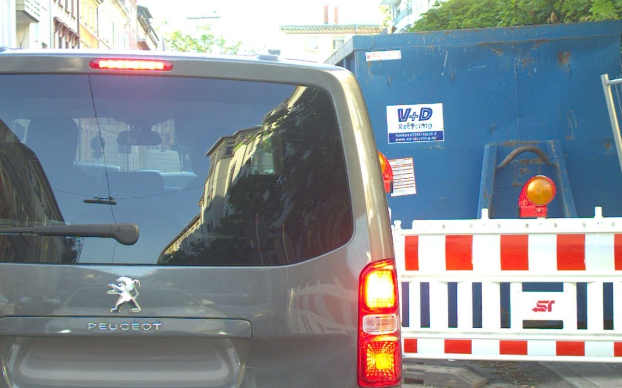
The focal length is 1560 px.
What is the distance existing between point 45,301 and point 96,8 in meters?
69.6

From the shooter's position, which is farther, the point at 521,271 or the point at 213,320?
the point at 521,271

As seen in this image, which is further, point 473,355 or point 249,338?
point 473,355

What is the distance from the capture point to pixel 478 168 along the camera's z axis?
40.5ft

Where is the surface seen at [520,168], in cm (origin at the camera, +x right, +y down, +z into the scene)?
(165, -20, 1227)

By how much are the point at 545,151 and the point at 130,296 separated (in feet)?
23.7

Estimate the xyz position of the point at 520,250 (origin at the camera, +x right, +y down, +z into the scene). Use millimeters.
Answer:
(1455, 392, 10860)

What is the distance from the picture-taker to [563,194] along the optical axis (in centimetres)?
1238

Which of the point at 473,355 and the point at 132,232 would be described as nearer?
the point at 132,232

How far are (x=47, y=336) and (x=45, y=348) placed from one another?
35 mm

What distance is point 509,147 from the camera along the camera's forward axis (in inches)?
485

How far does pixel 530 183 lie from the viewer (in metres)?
12.4

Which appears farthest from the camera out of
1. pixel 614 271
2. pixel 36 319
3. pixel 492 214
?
pixel 492 214

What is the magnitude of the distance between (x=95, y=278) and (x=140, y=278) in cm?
15

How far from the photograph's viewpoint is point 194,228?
489 cm

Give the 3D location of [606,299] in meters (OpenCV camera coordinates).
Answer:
(2.31, 0.82, 12.22)

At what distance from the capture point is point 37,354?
4.82m

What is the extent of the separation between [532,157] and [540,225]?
2.13ft

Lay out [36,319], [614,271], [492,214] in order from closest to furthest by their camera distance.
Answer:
[36,319] → [614,271] → [492,214]

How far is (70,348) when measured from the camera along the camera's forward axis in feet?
15.7

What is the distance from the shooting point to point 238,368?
4831 mm

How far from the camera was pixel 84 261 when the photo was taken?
482 centimetres

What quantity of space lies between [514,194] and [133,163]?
7757 mm
